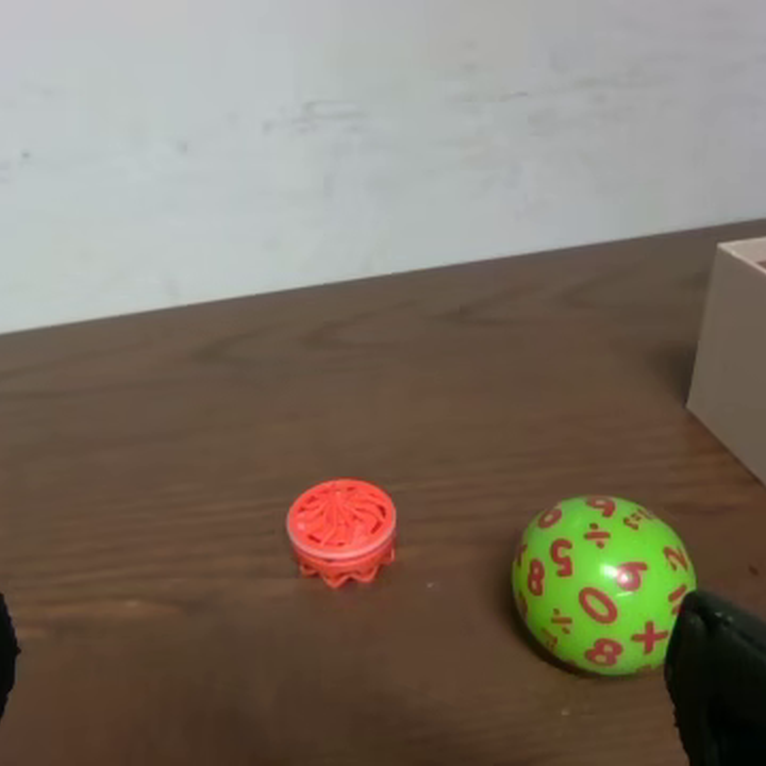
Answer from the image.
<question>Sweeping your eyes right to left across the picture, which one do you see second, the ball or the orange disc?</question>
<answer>The orange disc.</answer>
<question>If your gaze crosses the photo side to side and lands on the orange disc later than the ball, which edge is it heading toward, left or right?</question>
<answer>Left.</answer>
